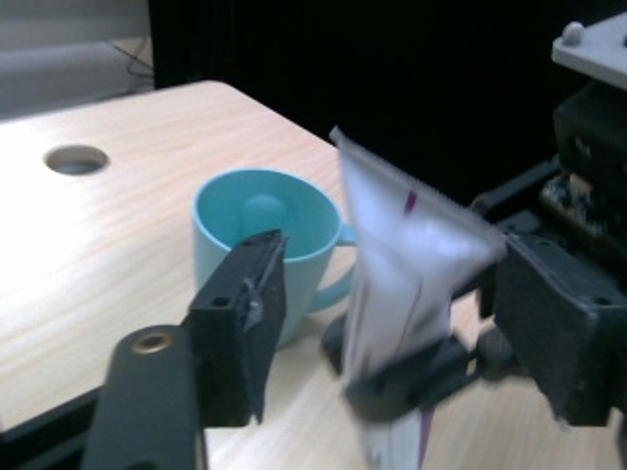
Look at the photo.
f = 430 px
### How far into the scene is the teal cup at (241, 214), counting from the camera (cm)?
That's 30.2 centimetres.

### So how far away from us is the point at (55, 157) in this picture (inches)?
It's 16.3 inches away.

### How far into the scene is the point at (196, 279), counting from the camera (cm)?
Its depth is about 26.9 centimetres.

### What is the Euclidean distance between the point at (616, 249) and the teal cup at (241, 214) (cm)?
Estimated: 22.7 centimetres.

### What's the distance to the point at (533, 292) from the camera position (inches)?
3.2 inches or so.

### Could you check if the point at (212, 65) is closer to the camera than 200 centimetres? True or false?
true

